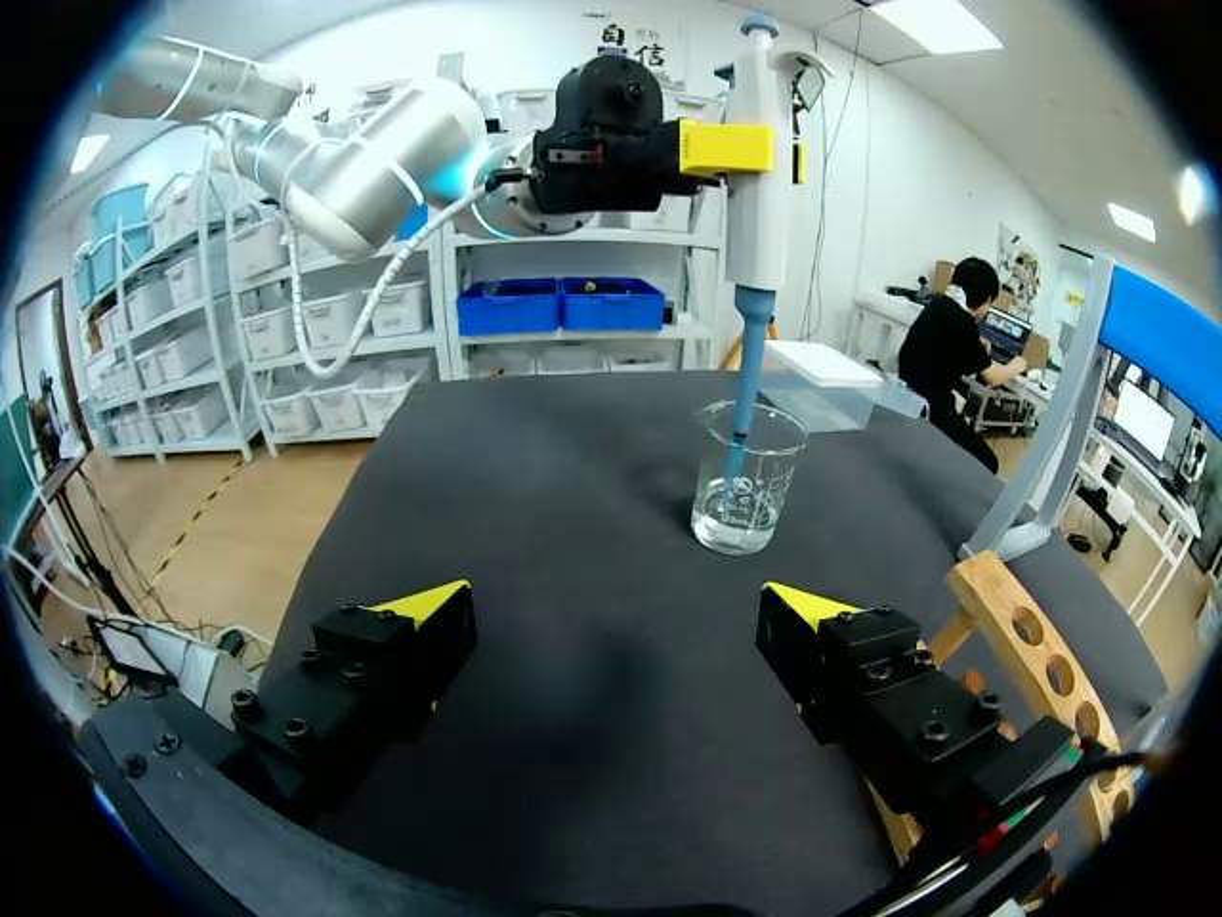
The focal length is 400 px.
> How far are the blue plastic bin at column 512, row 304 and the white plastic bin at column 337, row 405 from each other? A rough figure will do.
Roughly 980 mm.
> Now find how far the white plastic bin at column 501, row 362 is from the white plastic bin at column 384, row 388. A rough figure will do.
Roughly 590 mm.
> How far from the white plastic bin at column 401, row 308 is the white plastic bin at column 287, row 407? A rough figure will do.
Roughly 815 mm.
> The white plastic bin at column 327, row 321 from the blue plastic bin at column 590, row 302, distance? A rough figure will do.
Roughly 1190 mm.
